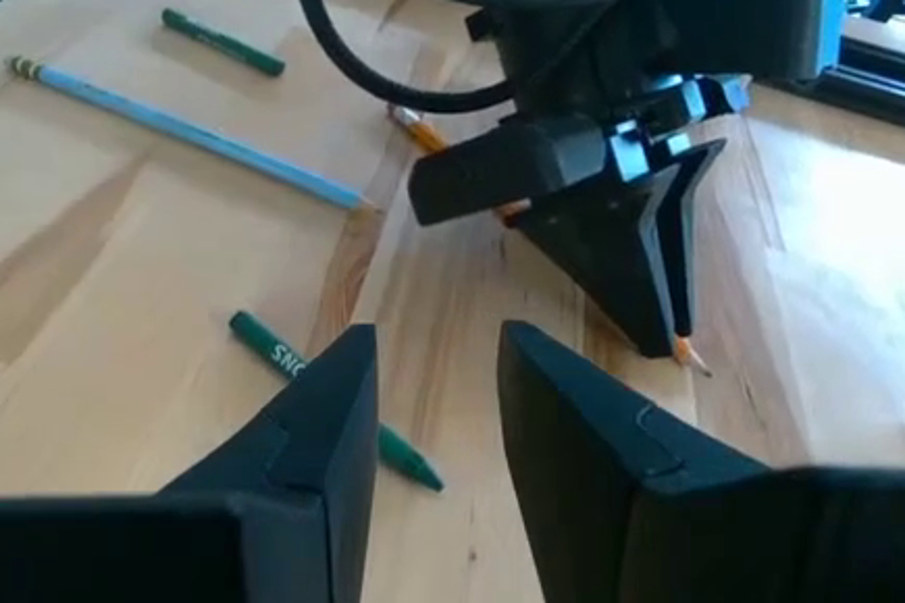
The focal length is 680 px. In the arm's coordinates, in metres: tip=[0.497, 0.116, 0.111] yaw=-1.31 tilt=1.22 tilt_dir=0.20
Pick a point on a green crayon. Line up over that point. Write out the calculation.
Green crayon: pixel (254, 333)
Where the gripper would land: (338, 601)
Offset right in the image ~ -0.033 m
Offset up in the image ~ 0.079 m
Image right, in the arm's axes = (cos(yaw), sin(yaw)) = (cos(-1.31), sin(-1.31)) = (0.258, -0.966)
Image up, in the arm's axes = (-sin(yaw), cos(yaw)) = (0.966, 0.258)
Move = offset right * image right + offset up * image up = -0.033 * (0.258, -0.966) + 0.079 * (0.966, 0.258) = (0.068, 0.052) m
New position = tip + move = (0.497, 0.116) + (0.068, 0.052) = (0.565, 0.168) m
Distance to move = sqrt(0.068**2 + 0.052**2) = 0.086 m
Lined up already (within 0.02 m)? 0.086 >= 0.02, so no
